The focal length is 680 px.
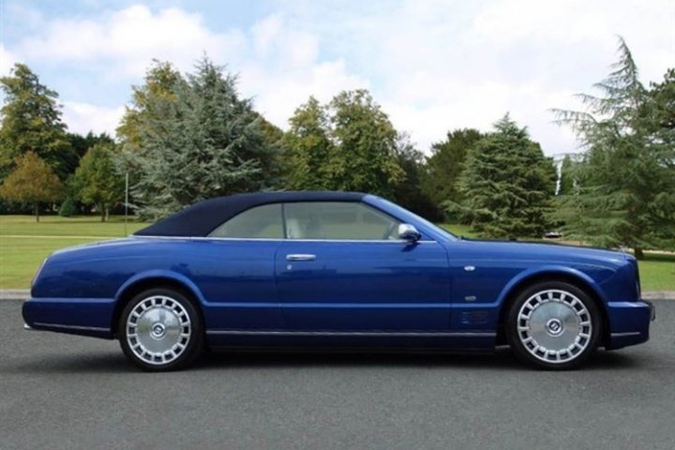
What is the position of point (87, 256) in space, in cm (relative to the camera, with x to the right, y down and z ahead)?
(-199, 25, 538)

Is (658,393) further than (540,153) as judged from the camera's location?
No

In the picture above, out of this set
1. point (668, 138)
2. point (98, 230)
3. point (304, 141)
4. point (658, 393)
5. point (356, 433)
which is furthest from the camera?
point (304, 141)

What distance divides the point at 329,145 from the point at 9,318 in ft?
181

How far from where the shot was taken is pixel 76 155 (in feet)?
257

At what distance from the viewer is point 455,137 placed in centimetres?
7288

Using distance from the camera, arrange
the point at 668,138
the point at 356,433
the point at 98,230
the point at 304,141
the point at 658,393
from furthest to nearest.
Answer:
the point at 304,141, the point at 98,230, the point at 668,138, the point at 658,393, the point at 356,433

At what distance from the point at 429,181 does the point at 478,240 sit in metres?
67.0

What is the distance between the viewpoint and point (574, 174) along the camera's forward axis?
2338 centimetres

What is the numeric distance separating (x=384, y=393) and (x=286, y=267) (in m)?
1.24

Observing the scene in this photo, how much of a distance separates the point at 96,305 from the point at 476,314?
295 cm

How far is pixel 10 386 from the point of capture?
4.97 meters

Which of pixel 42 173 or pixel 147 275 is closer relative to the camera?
pixel 147 275

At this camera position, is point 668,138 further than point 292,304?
Yes

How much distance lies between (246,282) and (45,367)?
1955 mm

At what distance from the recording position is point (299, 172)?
192 ft

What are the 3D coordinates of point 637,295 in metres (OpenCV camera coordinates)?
(2.37, 0.56, 5.32)

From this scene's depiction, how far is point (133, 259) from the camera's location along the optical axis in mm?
5316

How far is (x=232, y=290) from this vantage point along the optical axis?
5246mm

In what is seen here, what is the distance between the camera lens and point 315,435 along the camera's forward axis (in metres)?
3.74

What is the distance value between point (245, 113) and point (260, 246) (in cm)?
2158

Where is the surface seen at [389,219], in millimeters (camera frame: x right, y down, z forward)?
(417, -41, 5422)

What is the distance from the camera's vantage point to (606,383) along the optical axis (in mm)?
4898
